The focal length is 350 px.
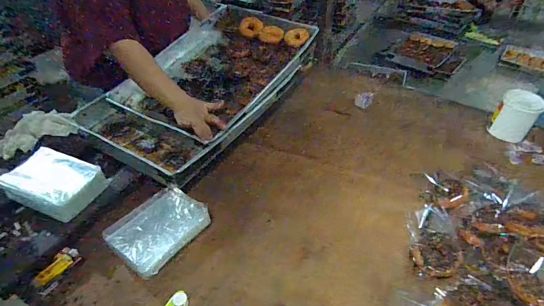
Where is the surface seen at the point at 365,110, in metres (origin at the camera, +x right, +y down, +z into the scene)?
(0.334, -0.154, 1.238)

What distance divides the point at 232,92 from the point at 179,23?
1.321 ft

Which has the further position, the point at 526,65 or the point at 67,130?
the point at 526,65

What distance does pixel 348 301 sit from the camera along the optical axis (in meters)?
0.67

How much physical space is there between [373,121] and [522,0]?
66.6 centimetres

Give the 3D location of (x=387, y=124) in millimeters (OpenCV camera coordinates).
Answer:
(398, -98, 1187)

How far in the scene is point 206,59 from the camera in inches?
47.56

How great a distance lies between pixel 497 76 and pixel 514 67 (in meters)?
0.06

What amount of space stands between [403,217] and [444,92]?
719mm

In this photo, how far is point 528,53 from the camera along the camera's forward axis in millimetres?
1209

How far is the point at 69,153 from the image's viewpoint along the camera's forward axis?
879 millimetres

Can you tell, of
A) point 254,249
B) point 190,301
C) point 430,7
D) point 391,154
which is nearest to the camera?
point 190,301

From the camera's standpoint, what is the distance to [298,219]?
0.85 metres

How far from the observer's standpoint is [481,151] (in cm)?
105.0

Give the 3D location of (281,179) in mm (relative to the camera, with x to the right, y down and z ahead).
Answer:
(27, 73, 941)

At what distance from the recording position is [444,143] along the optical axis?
1.10 metres

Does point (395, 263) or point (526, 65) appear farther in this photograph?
point (526, 65)

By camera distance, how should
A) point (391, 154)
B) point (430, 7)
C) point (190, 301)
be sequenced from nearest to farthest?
point (190, 301) < point (391, 154) < point (430, 7)

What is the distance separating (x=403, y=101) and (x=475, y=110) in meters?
0.25

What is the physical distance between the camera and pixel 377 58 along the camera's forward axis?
57.57 inches

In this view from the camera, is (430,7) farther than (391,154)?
Yes

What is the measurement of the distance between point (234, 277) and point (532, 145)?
0.99 m

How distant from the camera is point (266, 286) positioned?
70.9 centimetres
